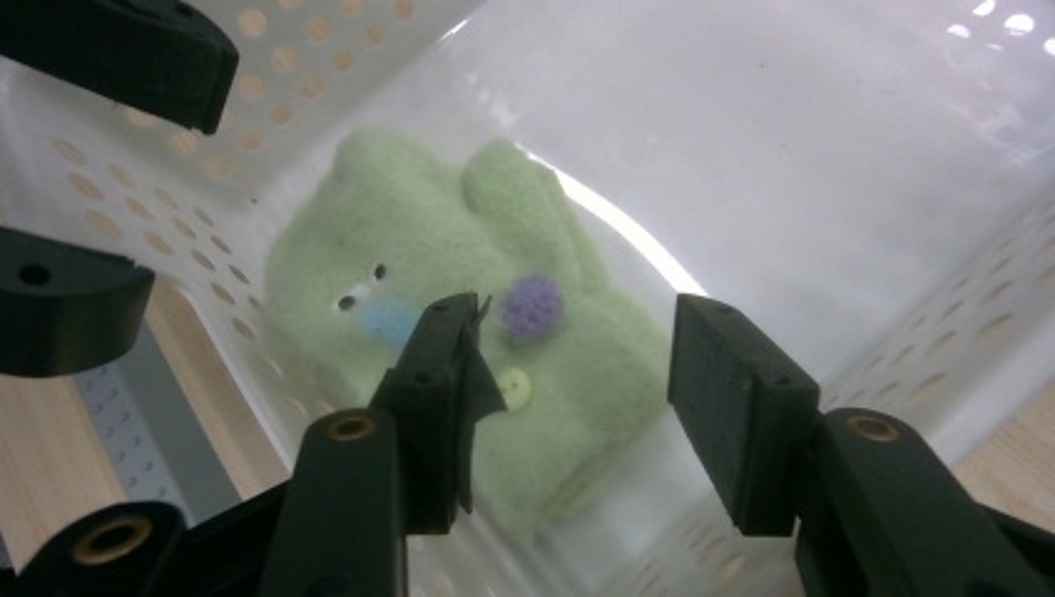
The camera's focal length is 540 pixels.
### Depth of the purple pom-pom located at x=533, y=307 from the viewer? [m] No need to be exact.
0.13 m

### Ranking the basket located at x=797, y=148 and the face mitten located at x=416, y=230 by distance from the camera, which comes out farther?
the basket

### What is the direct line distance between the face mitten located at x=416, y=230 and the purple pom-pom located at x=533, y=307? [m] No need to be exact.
0.04 m

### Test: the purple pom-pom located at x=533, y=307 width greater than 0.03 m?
nope

